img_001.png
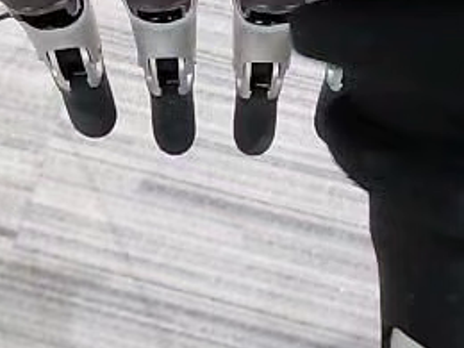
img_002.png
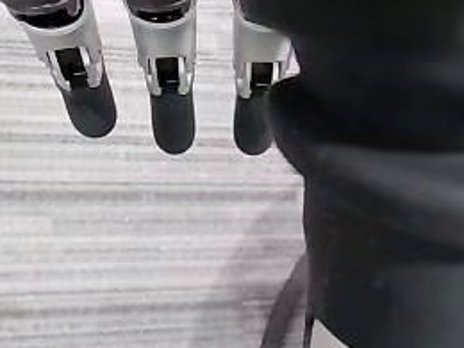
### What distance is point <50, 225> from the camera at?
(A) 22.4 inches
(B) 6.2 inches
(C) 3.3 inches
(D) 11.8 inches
A

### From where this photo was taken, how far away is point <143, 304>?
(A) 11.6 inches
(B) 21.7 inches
B

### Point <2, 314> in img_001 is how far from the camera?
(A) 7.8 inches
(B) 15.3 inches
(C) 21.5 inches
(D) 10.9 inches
C

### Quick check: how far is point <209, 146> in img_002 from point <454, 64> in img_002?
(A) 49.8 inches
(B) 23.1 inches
B

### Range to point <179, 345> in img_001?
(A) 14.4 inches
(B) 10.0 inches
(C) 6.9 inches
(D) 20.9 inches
D

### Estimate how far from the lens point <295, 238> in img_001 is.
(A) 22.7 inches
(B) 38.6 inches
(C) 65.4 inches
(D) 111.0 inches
A

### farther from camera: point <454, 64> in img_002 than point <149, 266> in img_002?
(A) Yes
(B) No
B

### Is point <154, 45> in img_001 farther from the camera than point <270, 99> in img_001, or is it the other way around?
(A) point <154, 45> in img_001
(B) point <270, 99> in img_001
B

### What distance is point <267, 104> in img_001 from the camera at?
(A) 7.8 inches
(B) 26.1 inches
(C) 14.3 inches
A

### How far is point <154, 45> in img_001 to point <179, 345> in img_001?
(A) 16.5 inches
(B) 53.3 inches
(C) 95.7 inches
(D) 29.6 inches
A

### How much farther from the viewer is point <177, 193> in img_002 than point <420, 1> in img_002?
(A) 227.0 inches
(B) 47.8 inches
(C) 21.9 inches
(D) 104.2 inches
C

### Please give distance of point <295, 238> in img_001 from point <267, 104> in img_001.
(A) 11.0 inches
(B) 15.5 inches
B

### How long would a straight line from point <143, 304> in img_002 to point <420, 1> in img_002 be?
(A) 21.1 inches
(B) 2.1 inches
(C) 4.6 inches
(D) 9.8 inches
A

